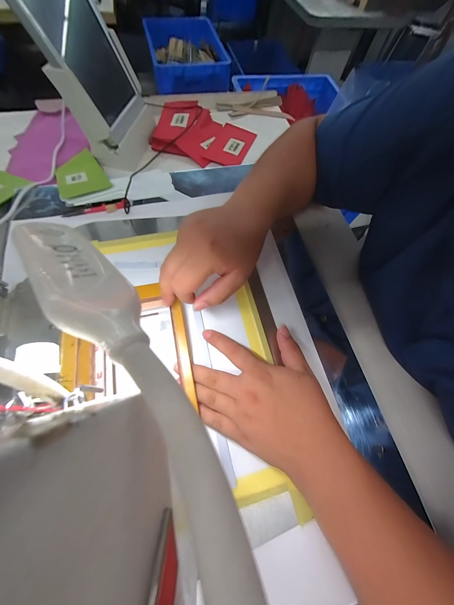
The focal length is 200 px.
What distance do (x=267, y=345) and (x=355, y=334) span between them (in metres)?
0.143

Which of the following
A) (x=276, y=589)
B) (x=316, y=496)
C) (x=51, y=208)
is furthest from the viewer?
(x=51, y=208)

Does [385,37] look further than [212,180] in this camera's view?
Yes

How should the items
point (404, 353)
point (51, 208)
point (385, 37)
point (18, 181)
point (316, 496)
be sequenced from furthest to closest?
1. point (385, 37)
2. point (18, 181)
3. point (51, 208)
4. point (404, 353)
5. point (316, 496)

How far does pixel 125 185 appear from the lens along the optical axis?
1.117 ft

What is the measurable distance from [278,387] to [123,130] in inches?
23.41

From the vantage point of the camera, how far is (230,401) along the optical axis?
211mm

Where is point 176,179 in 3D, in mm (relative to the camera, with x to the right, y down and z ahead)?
(-94, -230, 366)

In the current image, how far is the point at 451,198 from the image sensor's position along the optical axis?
0.169m

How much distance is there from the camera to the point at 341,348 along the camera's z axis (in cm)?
36.5

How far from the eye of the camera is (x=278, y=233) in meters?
0.364

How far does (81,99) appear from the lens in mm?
297

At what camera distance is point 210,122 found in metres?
0.458

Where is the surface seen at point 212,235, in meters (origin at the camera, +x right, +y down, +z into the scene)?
(-0.014, -0.062, 0.179)

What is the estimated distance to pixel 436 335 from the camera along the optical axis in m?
0.208

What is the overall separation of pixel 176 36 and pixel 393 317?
1.949 m

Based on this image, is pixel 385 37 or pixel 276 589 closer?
pixel 276 589

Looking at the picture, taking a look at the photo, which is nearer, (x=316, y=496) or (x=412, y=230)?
(x=316, y=496)

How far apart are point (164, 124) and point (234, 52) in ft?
5.855

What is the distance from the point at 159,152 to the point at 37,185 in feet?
0.766

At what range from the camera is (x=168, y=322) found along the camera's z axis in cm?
26.5

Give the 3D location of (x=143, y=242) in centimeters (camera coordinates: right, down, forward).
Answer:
(-13.0, -9.4, 30.8)

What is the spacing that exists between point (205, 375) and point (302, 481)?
0.129 meters
